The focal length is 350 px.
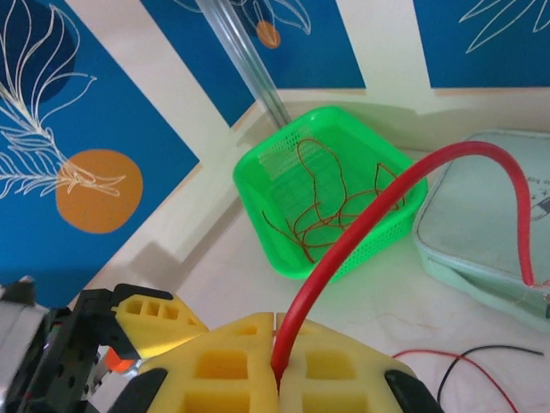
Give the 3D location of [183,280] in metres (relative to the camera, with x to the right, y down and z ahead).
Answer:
(-0.200, 0.161, 0.762)

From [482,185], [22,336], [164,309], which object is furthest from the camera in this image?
[482,185]

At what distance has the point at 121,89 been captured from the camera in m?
0.638

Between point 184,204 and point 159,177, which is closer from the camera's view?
point 159,177

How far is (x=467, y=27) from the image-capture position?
1.526 ft

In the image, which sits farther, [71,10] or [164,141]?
[164,141]

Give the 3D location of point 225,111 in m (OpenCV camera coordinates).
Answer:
(-0.114, -0.216, 0.798)

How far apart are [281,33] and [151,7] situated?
0.247 meters

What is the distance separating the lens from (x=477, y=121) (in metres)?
0.567

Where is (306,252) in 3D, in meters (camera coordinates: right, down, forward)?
(0.056, 0.084, 0.634)

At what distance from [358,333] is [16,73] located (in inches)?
25.55

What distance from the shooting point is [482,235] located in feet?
1.372

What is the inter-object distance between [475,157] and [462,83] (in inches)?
5.04

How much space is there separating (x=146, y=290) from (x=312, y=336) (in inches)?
7.62

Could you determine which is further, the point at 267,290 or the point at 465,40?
the point at 267,290

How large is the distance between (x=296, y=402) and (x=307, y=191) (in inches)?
27.15

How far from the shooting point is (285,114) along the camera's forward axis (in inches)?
34.93

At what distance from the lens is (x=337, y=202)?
67.8 cm

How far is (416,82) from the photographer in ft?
1.907

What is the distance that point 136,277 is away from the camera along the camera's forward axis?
0.748 metres

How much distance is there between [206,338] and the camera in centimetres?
7.6

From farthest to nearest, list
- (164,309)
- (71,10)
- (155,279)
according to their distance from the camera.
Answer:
1. (155,279)
2. (71,10)
3. (164,309)

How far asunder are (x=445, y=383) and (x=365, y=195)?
33.3cm
